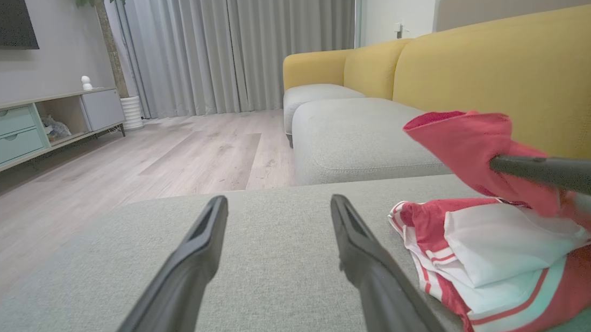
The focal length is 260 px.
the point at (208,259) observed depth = 7.5 centimeters
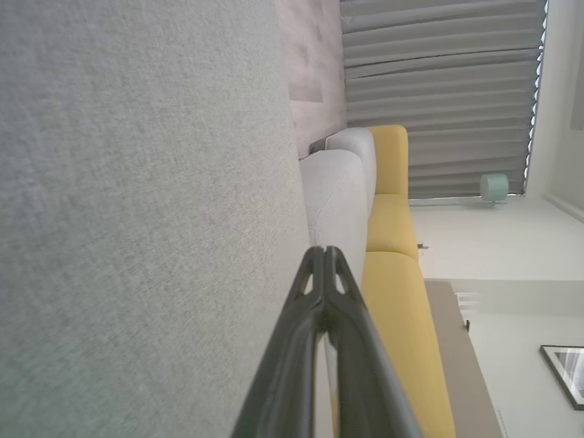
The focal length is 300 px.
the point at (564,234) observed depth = 218.8 centimeters
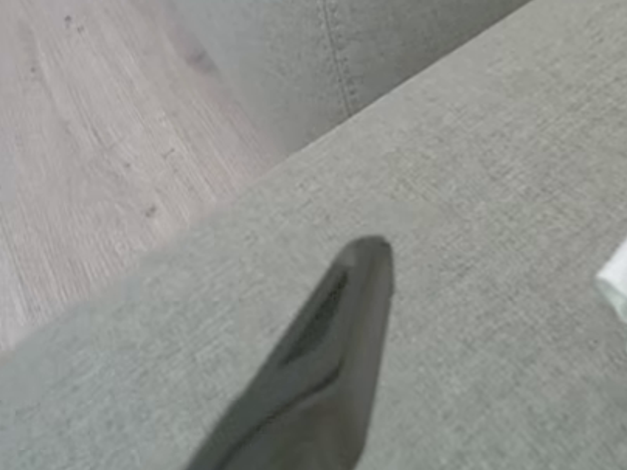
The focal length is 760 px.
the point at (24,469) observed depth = 21.7 centimeters
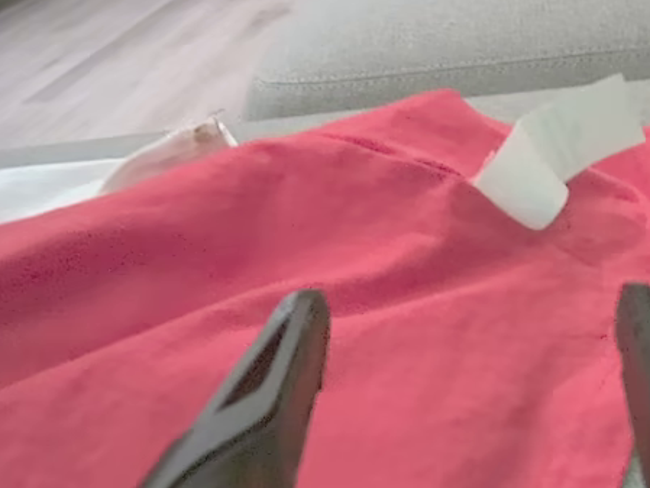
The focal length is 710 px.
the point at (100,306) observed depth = 20.2 centimeters
